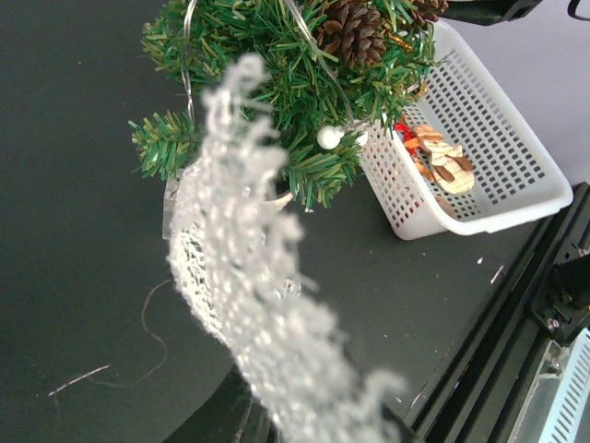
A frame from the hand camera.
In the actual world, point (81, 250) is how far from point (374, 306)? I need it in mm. Straight line: 296 millimeters.
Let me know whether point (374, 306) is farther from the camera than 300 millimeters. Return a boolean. True
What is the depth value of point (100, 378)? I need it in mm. Around 279 millimeters.
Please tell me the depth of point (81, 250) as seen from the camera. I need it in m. Roughly 0.318 meters.
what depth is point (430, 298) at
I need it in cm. It's 43.2 centimeters away.
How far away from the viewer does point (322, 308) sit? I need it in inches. I'd say 14.8 inches.
